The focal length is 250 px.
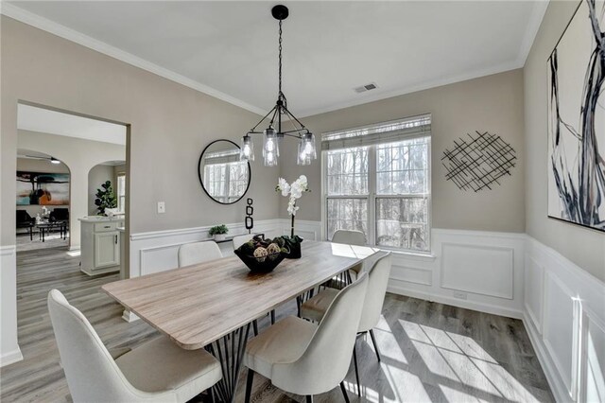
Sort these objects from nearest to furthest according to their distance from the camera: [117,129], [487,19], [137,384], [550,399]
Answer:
1. [137,384]
2. [550,399]
3. [487,19]
4. [117,129]

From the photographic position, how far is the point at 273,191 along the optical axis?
14.5 feet

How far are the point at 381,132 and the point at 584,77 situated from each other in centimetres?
225

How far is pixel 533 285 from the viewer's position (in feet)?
7.39

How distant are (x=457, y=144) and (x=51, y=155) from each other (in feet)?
25.7

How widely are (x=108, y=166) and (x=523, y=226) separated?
1151cm

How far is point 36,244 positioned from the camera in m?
6.65

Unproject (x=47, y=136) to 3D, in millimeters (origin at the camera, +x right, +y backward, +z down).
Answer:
(-5575, -5453, -1417)

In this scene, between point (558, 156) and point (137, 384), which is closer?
point (137, 384)

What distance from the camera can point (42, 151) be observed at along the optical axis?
5.38 metres

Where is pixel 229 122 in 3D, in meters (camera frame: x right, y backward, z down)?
(-1.07, -3.63, -1.15)

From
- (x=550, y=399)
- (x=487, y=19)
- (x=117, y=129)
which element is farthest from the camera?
(x=117, y=129)

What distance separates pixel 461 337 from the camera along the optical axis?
2299 mm

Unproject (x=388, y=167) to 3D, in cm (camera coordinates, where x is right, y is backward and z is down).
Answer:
(119, -346, -47)

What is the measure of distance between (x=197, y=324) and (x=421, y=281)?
294 cm

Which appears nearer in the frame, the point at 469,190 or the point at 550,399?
the point at 550,399

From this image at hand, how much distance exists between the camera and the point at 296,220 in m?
4.28

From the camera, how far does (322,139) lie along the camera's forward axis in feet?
13.1

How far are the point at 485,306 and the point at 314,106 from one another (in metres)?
3.44

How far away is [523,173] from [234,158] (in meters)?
3.51

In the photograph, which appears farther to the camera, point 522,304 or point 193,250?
point 522,304

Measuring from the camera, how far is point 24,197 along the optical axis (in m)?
8.29

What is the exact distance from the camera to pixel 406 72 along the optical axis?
2852 millimetres
